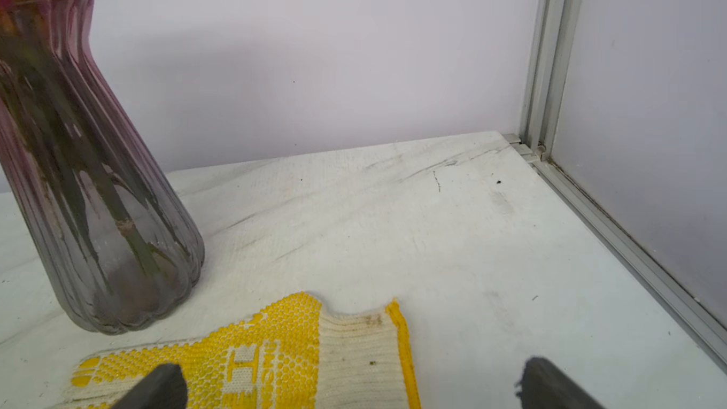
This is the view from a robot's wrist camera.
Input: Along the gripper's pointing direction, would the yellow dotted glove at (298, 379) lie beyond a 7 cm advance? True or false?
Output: True
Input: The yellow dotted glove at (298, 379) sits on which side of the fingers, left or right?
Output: Left
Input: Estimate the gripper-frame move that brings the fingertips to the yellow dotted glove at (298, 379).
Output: Left: 3.2 cm, down: 11.6 cm, forward: 8.5 cm
